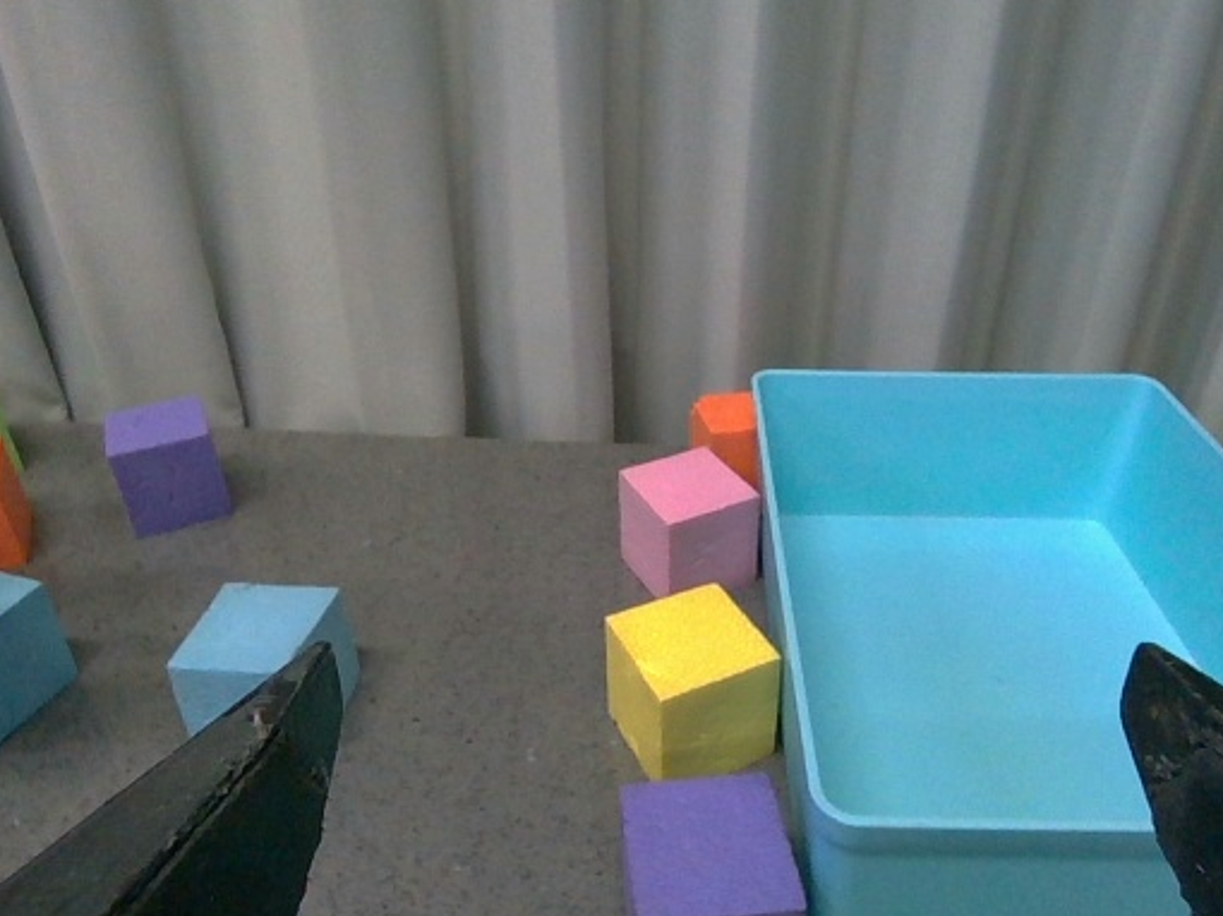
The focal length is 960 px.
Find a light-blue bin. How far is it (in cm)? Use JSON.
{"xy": [981, 538], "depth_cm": 59.8}
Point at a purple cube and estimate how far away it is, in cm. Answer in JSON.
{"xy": [715, 893], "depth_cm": 31.9}
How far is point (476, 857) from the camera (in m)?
0.40
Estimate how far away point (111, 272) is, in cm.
65.7
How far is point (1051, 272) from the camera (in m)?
0.69
